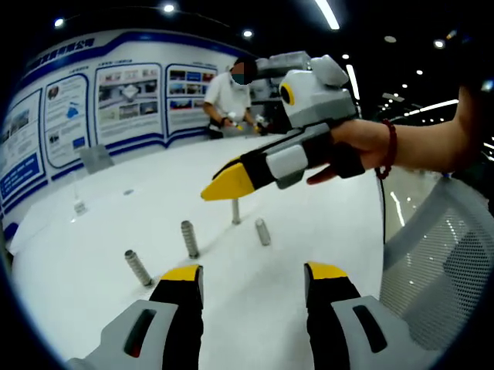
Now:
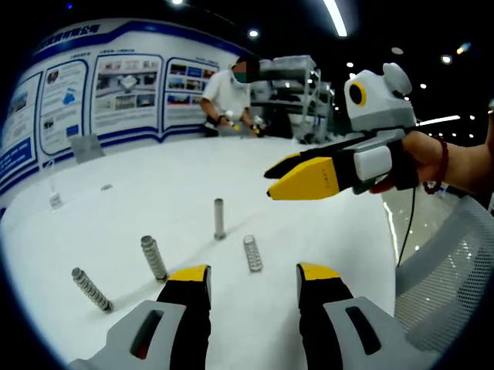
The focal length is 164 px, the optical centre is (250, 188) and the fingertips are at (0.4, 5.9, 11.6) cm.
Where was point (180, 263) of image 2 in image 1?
[205, 245]
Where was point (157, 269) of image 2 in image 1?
[191, 247]
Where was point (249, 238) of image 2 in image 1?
[260, 221]
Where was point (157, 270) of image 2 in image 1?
[191, 248]
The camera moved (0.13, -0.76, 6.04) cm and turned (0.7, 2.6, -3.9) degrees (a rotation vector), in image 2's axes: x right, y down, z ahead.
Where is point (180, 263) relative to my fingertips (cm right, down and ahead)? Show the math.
In image 1: (205, 245)
Lens distortion: too large to triangulate
Depth by eye: about 16.6 cm
Right of the camera: about -8.3 cm
Down from the camera: about 8.8 cm
From the fingertips = (right, down, depth) - fingertips = (-8.3, 8.8, 16.6) - (0.4, 5.9, 11.6) = (-8.7, 2.9, 5.0) cm
Is that point where the fingertips would close? no
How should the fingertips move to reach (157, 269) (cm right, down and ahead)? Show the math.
In image 1: (191, 247)
Lens distortion: too large to triangulate
Depth by eye: about 13.0 cm
Right of the camera: about -9.3 cm
Down from the camera: about 8.1 cm
From the fingertips = (right, down, depth) - fingertips = (-9.3, 8.1, 13.0) - (0.4, 5.9, 11.6) = (-9.7, 2.2, 1.4) cm
Is that point where the fingertips would close? no
